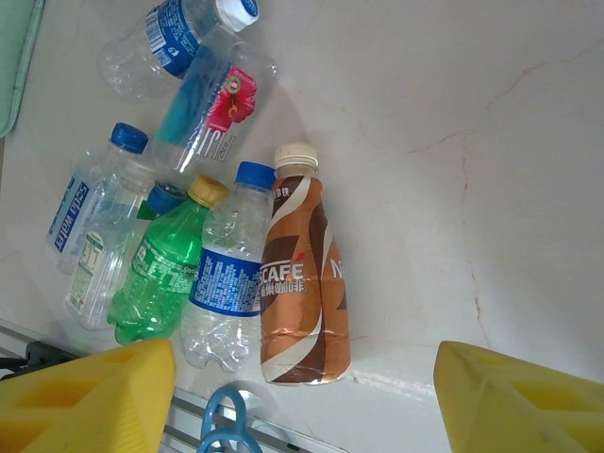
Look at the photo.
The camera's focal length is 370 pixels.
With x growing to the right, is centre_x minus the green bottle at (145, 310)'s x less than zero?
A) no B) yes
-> A
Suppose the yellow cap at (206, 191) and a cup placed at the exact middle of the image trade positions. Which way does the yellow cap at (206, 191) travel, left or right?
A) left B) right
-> B
